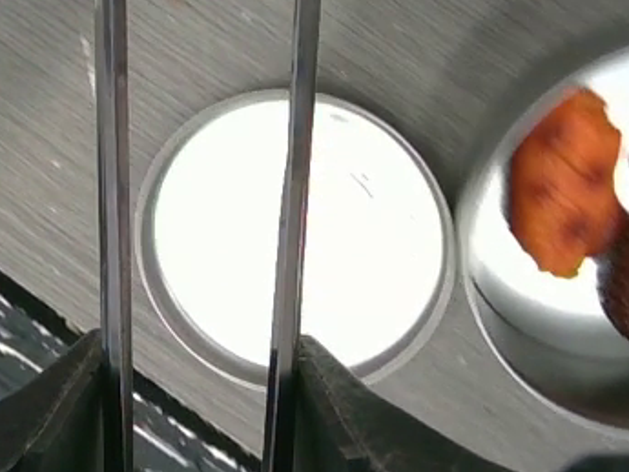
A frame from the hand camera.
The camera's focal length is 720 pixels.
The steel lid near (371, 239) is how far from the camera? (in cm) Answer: Estimated at 31.7 cm.
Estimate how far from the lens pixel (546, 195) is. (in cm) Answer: Looks like 27.9 cm.
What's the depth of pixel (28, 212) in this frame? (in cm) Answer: It's roughly 33.8 cm from the lens.
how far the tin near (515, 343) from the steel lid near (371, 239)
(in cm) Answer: That's roughly 7.3 cm.
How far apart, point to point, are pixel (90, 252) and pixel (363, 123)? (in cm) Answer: It's about 14.5 cm.
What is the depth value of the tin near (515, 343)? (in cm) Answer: Somewhere near 31.2 cm.
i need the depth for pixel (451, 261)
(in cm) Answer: Its depth is about 31.1 cm.
